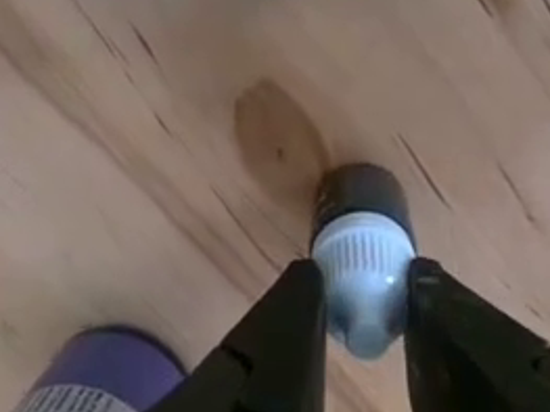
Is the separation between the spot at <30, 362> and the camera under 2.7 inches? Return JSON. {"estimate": false}
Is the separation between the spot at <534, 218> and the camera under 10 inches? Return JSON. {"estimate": true}
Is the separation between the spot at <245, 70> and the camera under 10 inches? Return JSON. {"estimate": true}
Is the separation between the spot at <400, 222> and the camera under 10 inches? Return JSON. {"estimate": true}
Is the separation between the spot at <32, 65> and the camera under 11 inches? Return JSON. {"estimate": true}
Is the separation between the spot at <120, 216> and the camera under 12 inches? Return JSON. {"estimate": true}
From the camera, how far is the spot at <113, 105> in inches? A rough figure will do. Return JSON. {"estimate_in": 5}
